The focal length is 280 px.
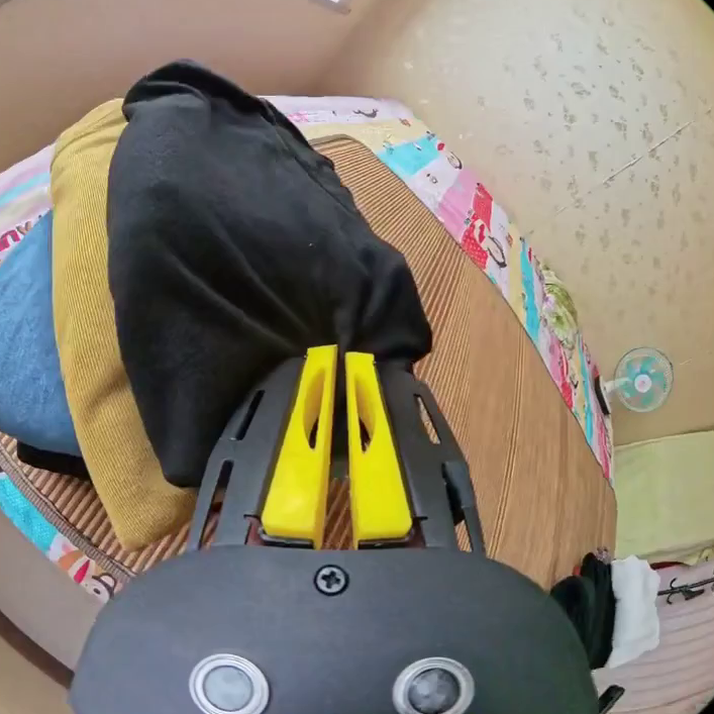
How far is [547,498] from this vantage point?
2.221ft

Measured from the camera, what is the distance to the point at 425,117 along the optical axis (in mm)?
1256

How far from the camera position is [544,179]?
1.188m

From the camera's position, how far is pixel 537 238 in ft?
4.659

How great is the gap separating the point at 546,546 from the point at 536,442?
31.4cm

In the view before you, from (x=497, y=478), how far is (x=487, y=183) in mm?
1557

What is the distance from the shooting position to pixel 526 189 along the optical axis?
1278 millimetres

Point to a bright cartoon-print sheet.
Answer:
(482, 228)

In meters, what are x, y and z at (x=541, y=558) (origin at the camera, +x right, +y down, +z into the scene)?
(0.514, 0.552, 0.570)

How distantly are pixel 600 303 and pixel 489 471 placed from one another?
1.674m

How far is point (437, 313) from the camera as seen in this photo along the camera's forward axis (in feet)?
2.044

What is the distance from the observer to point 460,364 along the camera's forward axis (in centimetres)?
60.6

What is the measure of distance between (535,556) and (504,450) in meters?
0.334

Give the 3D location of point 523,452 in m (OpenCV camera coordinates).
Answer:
(0.441, 0.251, 0.656)

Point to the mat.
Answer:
(502, 389)

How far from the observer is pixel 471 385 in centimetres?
60.5

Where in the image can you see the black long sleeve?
(239, 268)
